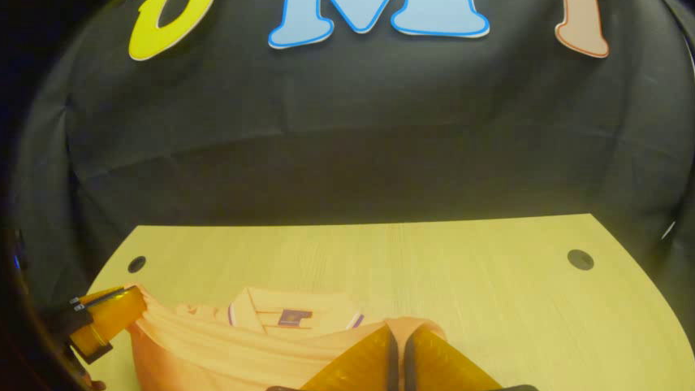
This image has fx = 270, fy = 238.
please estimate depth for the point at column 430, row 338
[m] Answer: Measured from the camera, the point at column 430, row 338 is 0.110 m away.
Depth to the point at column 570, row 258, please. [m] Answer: The range from the camera to the point at column 570, row 258 is 0.291 m.
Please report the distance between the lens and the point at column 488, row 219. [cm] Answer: Seen from the camera, the point at column 488, row 219 lies at a depth of 41.8 cm.
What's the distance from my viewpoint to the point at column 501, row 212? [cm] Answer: The camera is separated from the point at column 501, row 212 by 42.5 cm.
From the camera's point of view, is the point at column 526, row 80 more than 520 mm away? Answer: no
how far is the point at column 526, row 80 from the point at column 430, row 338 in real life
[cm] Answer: A straight line from the point at column 430, row 338 to the point at column 526, row 80 would be 44.0 cm long.
